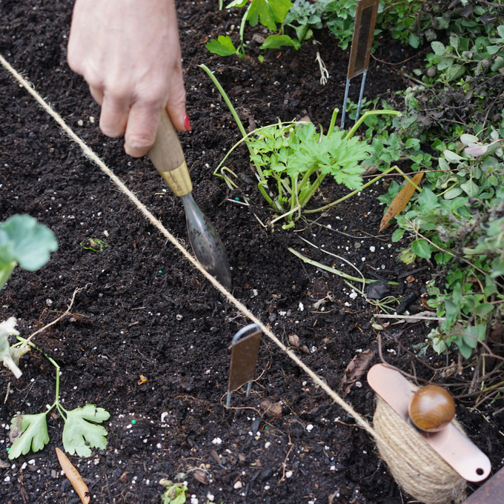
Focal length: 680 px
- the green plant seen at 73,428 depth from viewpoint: 53.4 cm.
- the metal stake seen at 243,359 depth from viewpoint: 48.1 cm.
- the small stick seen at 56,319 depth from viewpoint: 57.7 cm.
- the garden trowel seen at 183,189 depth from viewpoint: 53.6 cm.
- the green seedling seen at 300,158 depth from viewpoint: 53.4 cm.
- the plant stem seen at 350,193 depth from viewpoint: 61.1 cm.
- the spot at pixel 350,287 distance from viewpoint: 60.6 cm.
